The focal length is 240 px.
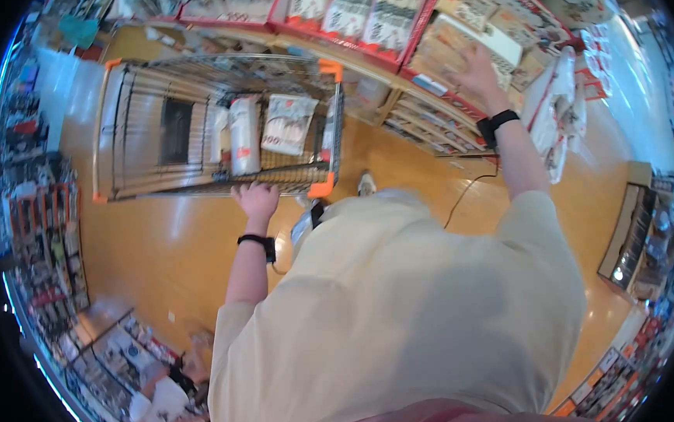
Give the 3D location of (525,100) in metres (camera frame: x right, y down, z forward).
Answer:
(0.560, -0.315, 0.483)

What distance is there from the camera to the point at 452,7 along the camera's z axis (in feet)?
1.246

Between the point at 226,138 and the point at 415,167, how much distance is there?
104.1cm

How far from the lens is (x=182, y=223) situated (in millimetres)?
1604

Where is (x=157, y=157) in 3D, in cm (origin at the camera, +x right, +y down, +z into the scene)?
(-69.7, -18.7, 71.3)

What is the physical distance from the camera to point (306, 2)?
0.473 metres

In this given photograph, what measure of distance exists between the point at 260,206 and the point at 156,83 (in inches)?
27.03

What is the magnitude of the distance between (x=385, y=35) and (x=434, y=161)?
925 mm

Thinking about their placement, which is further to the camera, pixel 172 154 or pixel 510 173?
pixel 172 154

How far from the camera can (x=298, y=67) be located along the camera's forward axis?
3.185 feet

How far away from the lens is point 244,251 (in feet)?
1.586

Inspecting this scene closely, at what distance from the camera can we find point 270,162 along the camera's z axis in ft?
3.433

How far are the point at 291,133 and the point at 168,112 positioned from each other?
53.8cm

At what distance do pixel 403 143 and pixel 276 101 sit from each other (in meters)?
0.764

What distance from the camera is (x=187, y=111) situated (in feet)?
2.646

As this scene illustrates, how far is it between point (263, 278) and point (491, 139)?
578 mm

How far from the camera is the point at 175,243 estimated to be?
1.677 m

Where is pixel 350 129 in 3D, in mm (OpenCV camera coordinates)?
(79, -492, 1396)

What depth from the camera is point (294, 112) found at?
0.922 meters
